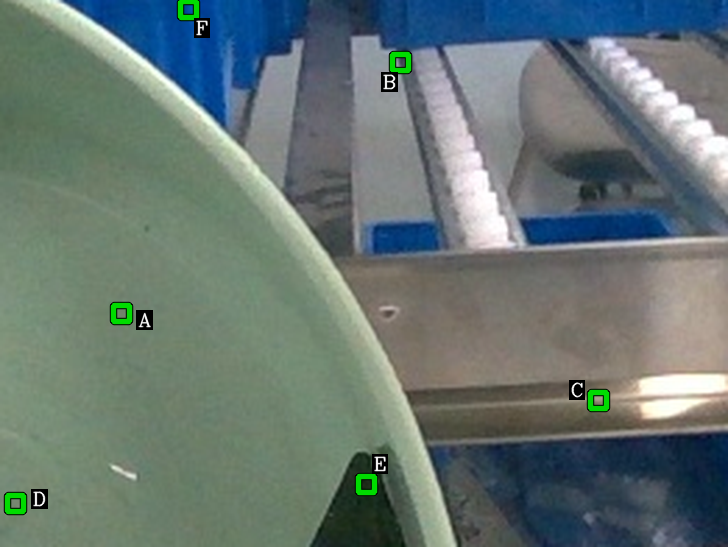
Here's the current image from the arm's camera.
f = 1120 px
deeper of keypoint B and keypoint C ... keypoint B
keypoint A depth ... 11.1 cm
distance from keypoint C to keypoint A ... 45.7 cm
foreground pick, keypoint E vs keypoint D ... keypoint E
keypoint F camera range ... 50.8 cm
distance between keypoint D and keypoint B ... 86.0 cm
